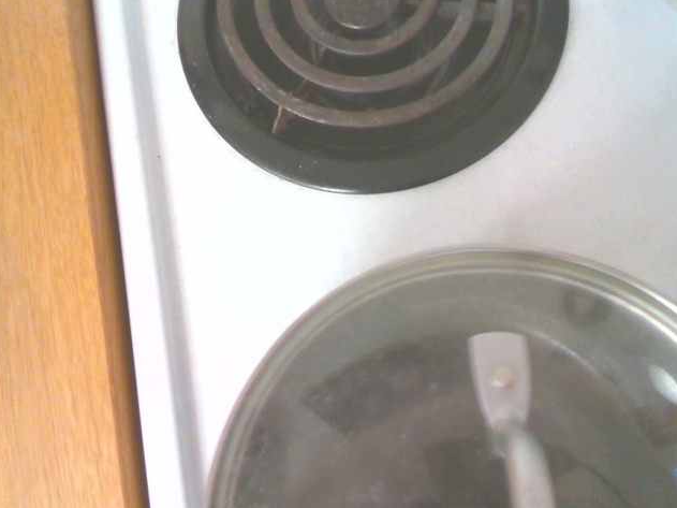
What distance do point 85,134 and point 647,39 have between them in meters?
0.262

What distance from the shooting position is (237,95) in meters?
0.306

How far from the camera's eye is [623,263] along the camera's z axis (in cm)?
28.0

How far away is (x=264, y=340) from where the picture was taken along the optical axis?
28.5 centimetres

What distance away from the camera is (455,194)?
29.2 cm

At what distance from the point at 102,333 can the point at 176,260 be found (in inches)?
1.74

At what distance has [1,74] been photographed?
1.029ft

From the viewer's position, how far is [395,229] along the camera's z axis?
0.291 m

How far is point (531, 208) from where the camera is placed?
288 millimetres

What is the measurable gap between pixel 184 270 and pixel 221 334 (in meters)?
0.034

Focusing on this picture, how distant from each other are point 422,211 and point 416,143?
3.1cm

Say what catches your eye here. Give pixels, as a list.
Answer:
- lid (444,393)

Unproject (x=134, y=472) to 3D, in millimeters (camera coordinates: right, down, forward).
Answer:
(-86, 92, 278)

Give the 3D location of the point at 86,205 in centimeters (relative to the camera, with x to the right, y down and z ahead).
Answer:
(-11.4, -2.2, 29.6)

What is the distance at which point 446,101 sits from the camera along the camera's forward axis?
28.7 cm
